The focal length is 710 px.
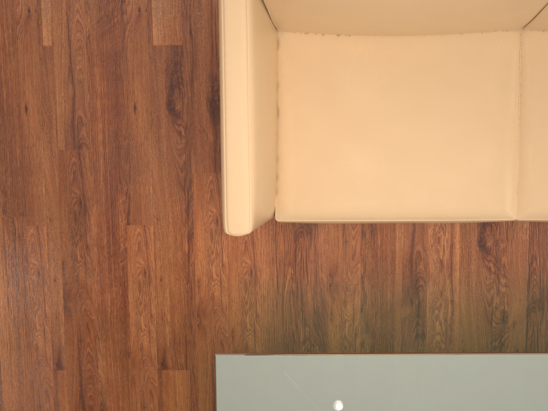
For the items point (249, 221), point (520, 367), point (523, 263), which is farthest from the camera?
point (523, 263)

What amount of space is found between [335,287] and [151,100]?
0.97 meters

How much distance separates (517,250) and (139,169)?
1.44 meters

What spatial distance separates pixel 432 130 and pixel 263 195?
591 millimetres

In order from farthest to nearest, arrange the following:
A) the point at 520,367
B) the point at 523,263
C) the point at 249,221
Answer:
the point at 523,263
the point at 520,367
the point at 249,221

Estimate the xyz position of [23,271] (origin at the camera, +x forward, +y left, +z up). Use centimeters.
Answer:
(268, 94, -25)

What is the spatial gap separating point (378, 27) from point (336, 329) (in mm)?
1153

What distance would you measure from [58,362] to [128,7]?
1350 mm

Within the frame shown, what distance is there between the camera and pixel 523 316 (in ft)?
8.63

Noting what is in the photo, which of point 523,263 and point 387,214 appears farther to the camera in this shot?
point 523,263

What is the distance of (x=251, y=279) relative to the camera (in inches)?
104

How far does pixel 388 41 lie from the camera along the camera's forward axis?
2180mm

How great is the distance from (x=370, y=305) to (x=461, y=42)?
1.02m

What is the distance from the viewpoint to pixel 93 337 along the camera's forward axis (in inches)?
106

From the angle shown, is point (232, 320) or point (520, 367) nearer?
point (520, 367)

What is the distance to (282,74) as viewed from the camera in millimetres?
2205

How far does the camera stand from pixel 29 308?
2691 millimetres

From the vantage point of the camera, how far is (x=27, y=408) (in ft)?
8.92

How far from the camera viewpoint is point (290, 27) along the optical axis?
2136mm

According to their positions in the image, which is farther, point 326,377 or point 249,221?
point 326,377

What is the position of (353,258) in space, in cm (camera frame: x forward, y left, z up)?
(264, -30, -20)

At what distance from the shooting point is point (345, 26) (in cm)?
206

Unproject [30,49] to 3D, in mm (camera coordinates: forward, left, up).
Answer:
(2621, 885, 566)
